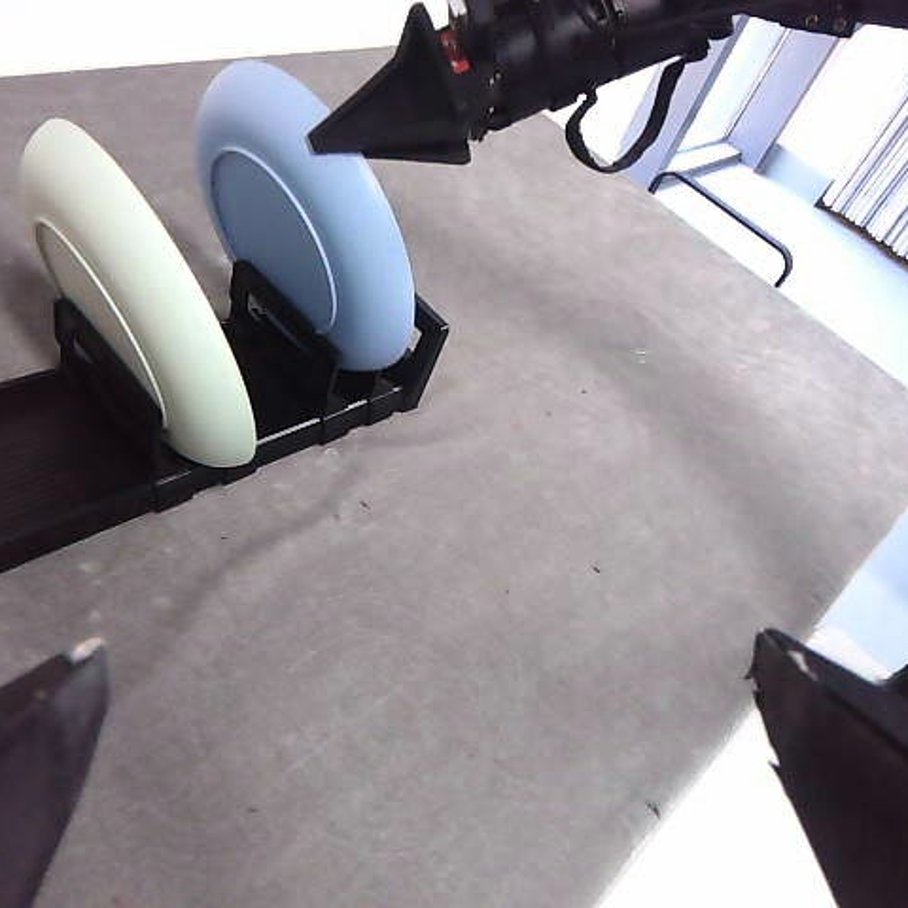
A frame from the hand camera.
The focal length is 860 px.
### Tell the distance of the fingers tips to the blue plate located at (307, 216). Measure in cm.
37.7 cm

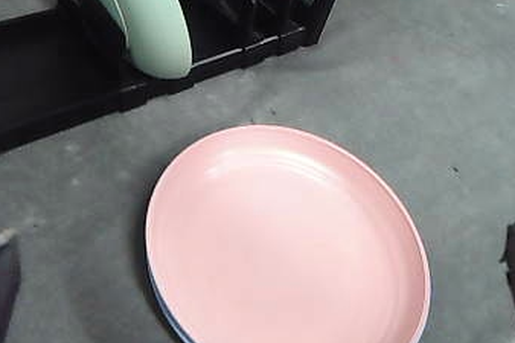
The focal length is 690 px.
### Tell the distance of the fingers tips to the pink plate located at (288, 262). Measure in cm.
38.0 cm

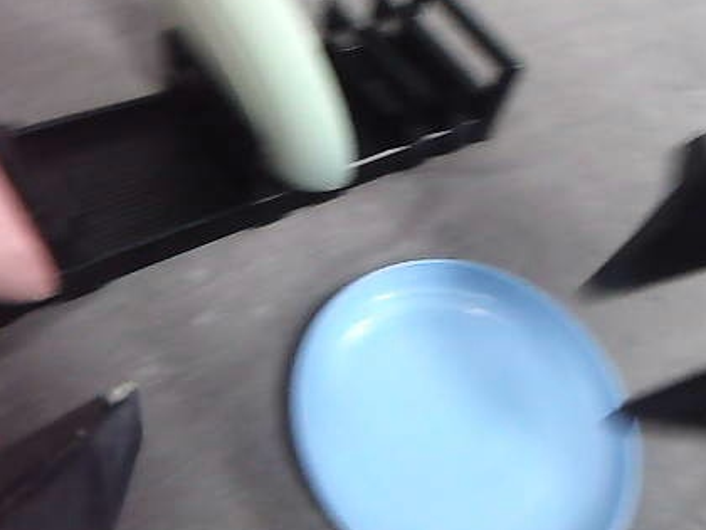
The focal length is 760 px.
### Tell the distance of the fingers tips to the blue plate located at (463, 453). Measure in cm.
32.7 cm

